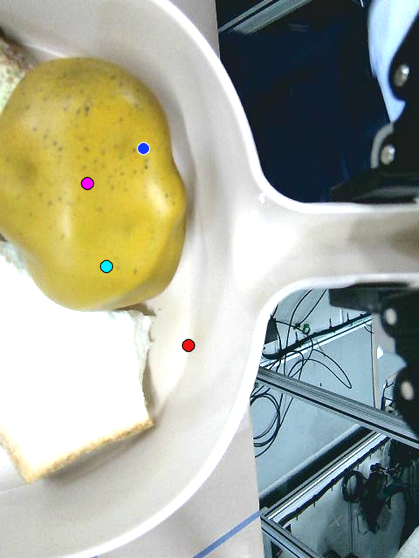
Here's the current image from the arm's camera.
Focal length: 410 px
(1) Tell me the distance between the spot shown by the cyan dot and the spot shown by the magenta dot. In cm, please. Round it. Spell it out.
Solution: three centimetres
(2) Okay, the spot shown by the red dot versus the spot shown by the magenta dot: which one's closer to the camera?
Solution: the spot shown by the magenta dot
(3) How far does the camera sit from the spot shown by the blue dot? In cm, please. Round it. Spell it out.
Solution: fifteen centimetres
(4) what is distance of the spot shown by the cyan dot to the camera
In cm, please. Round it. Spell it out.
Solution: sixteen centimetres
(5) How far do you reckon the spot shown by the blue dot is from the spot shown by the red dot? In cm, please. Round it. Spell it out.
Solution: ten centimetres
